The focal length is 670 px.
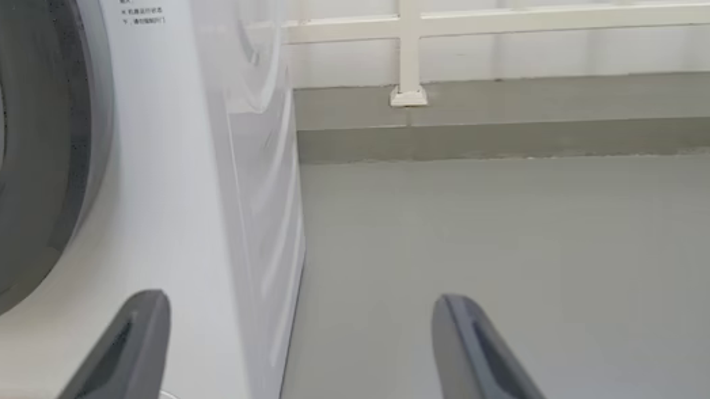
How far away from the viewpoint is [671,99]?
130.0cm

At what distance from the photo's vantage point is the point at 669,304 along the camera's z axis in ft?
2.82

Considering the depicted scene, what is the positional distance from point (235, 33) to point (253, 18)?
0.263ft

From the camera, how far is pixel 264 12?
0.64m

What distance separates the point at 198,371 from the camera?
55.7cm

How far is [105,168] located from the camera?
460 mm

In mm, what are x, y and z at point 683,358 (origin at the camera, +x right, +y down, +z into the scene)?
(358, 175, 772)

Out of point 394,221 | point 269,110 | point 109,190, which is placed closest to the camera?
point 109,190

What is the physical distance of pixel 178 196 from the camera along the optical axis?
477 millimetres

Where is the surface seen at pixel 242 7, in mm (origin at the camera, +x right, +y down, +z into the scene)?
(-93, -160, 553)

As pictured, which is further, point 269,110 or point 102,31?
point 269,110

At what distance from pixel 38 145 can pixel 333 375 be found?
1.480ft

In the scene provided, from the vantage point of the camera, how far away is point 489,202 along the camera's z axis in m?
1.12

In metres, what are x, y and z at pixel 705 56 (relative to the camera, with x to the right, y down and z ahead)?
(0.680, -0.280, 1.378)

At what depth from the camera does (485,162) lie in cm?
127.0

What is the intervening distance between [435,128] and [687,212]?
425 millimetres

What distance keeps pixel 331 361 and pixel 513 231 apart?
15.43 inches

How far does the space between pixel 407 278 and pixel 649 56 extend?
772 mm

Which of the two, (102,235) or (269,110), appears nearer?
(102,235)

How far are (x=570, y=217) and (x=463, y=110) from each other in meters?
0.32

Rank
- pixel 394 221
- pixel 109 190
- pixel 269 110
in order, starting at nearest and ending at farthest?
pixel 109 190, pixel 269 110, pixel 394 221

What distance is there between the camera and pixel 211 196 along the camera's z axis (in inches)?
18.79
